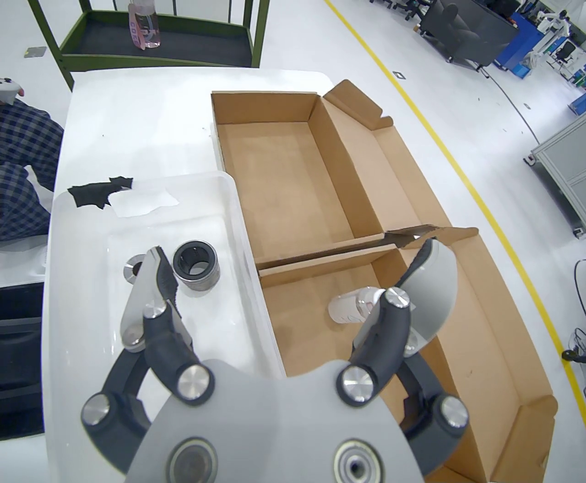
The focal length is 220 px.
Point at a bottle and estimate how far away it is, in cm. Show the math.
Position in the image: (145, 34)
Endpoints: (129, 26), (157, 22)
Size in the image = √((157 − 129)² + (26 − 22)²) = 28 px
Real size ≈ 10.0 cm
Depth = focal length × real size / size in the image = 220 × 10.0 / 28 = 78.6 cm
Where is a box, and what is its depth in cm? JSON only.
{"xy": [336, 200], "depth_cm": 41.1}
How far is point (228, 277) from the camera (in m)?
0.323
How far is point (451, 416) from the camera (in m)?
0.061
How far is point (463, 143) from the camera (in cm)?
171.1
